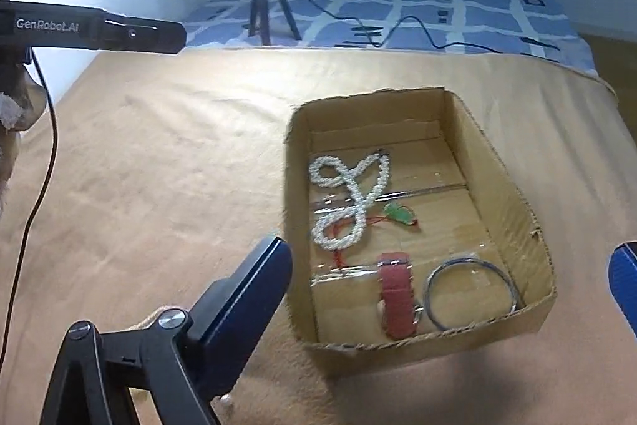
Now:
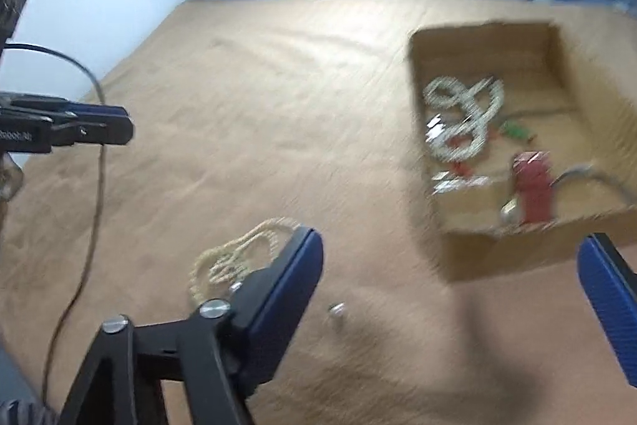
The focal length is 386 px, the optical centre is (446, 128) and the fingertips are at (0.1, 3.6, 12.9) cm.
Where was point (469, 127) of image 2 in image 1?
[350, 212]
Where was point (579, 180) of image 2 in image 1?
[463, 269]
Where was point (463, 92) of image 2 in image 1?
[346, 172]
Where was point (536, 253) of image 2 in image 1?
[404, 357]
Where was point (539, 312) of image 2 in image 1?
[415, 408]
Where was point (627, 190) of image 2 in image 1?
[511, 281]
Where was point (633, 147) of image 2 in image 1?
[519, 235]
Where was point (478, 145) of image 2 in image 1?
[356, 233]
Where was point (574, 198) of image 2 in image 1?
[457, 289]
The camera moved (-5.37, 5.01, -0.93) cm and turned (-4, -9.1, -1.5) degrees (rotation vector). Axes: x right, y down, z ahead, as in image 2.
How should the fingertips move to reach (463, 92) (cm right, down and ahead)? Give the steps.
Match in image 1: (346, 172)
Lens distortion: small
With the camera's turn undone = (346, 172) rotated by (4, 9.1, 1.5) degrees = (409, 142)
Parallax in x = 409 - 463 = -54 px
Pixels from centre = 409 - 446 = -37 px
Depth = (focal length * move right - pixels from centre * move ahead) / parallax = (386 * (-5.37) - (-37) * (-0.93)) / (-54) = (-2072.82 - 34.41) / (-54) = -2107.23 / (-54) = 39.0 cm
Right of the camera = (x - centre x) * depth / focal length = (463 - 446) * 39.0 / 386 = 1.7 cm
Down from the camera = (y - centre y) * depth / focal length = (92 - 128) * 39.0 / 386 = -3.6 cm
Offset = (right, down, depth) - fingertips = (1.7, -3.6, 39.0) - (0.1, 3.6, 12.9) = (1.6, -7.2, 26.1) cm
Is that point where the fingertips would close? no
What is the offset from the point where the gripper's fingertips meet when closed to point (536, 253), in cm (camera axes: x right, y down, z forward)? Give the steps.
Match in image 1: (404, 357)
Lens distortion: too large to triangulate
Depth by eye: about 23.3 cm
Right of the camera: about 5.8 cm
Down from the camera: about 8.0 cm
Offset = (right, down, depth) - fingertips = (5.8, 8.0, 23.3) - (0.1, 3.6, 12.9) = (5.7, 4.4, 10.4) cm
Is that point where the fingertips would close? no
